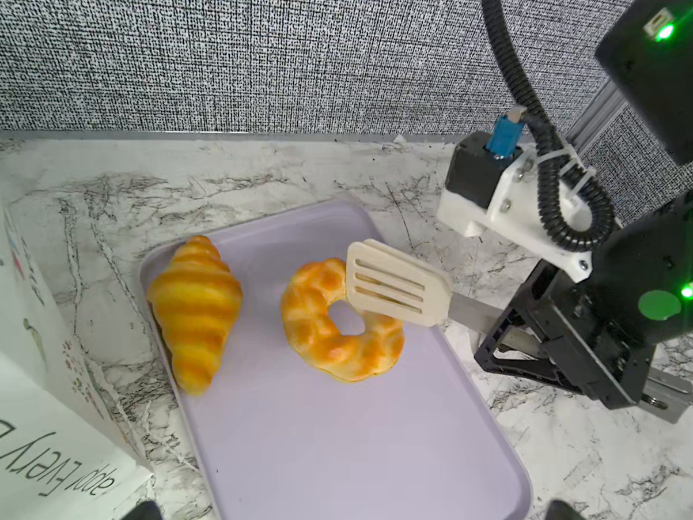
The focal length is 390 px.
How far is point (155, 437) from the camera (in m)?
0.328
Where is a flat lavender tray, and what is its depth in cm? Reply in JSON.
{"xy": [348, 488], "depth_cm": 34.2}
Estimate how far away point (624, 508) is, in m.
0.399
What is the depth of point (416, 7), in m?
0.477
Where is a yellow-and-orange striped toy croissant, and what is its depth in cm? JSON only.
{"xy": [196, 312], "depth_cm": 33.8}
